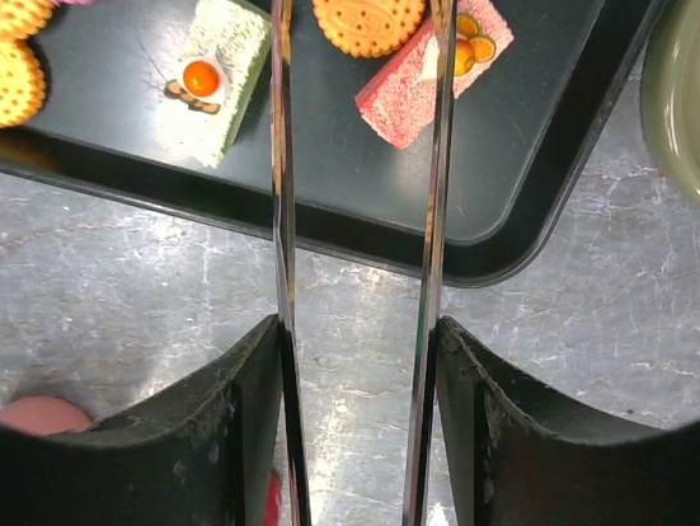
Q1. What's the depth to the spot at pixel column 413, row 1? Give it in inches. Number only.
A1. 8.3

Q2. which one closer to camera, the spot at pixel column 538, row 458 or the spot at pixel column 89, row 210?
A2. spot at pixel column 538, row 458

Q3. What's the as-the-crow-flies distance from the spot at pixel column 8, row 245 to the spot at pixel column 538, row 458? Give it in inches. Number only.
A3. 11.8

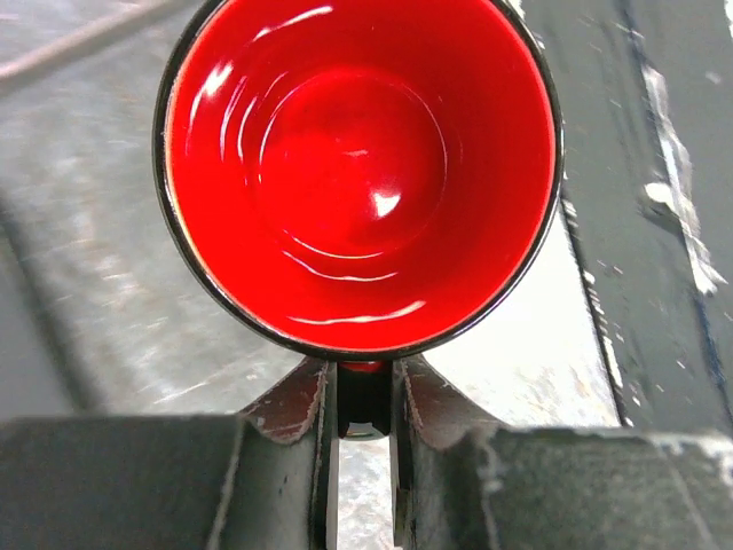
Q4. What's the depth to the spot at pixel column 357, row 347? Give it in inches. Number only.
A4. 4.1

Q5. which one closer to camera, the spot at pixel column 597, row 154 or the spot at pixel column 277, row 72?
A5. spot at pixel column 277, row 72

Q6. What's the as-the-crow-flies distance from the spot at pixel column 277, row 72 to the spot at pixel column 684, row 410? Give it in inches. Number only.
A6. 11.8

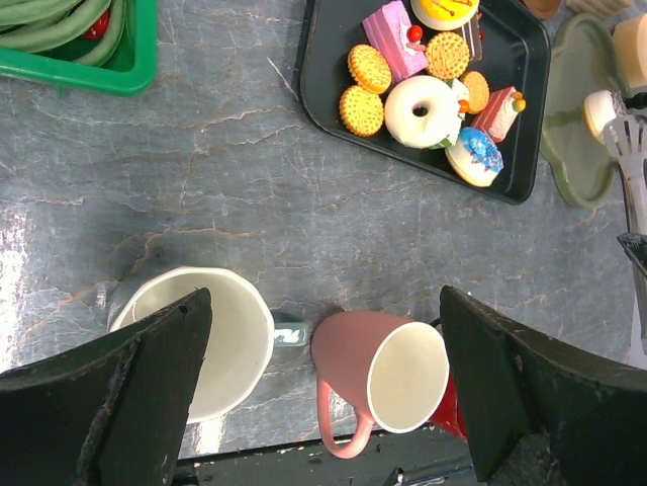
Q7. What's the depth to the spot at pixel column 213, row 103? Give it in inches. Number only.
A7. 12.3

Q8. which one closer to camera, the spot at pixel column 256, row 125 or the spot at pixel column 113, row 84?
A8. spot at pixel column 113, row 84

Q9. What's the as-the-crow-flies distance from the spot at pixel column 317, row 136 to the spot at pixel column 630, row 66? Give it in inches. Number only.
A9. 23.0

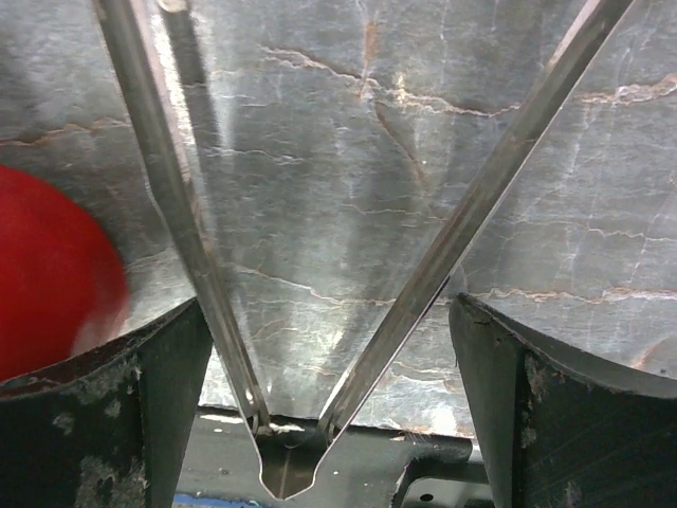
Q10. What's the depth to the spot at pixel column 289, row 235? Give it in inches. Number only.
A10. 5.5

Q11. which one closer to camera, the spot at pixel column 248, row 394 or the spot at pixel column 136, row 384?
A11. spot at pixel column 136, row 384

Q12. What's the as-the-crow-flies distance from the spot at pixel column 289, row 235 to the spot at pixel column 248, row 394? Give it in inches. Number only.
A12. 3.0

